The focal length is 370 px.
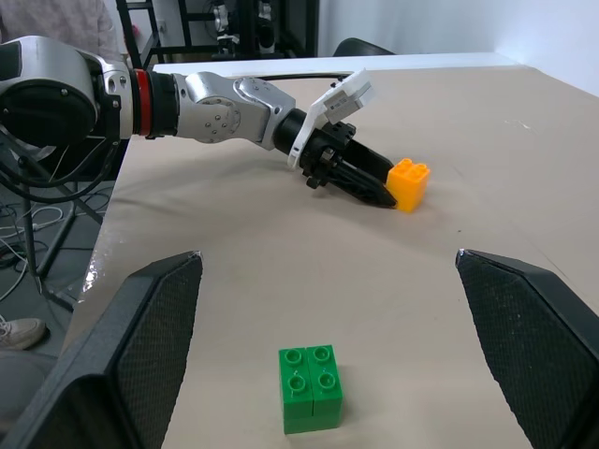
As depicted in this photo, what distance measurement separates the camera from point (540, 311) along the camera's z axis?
6.8 cm

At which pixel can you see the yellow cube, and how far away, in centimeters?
(409, 185), 34.7 centimeters

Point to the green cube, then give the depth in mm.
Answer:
(311, 386), 196 mm

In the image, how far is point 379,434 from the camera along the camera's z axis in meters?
0.208

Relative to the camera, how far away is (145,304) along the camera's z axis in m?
0.068

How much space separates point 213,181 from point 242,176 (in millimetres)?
32

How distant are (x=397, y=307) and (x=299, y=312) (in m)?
0.073

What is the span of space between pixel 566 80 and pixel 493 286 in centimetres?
81.1

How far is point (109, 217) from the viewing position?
1.152 feet

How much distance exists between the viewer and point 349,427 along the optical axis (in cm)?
21.2

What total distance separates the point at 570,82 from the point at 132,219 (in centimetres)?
78.6

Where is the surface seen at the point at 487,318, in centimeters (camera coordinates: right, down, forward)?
(4.6, 2.2, 8.7)

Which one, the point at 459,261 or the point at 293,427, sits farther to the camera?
the point at 293,427

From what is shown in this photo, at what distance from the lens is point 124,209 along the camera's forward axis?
36.1 cm

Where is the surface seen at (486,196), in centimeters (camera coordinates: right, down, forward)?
(20.1, -3.0, 38.6)

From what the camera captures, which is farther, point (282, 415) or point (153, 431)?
point (282, 415)

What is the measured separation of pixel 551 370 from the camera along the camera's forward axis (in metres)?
0.067

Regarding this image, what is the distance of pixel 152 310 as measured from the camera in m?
0.069

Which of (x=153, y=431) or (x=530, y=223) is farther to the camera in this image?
(x=530, y=223)
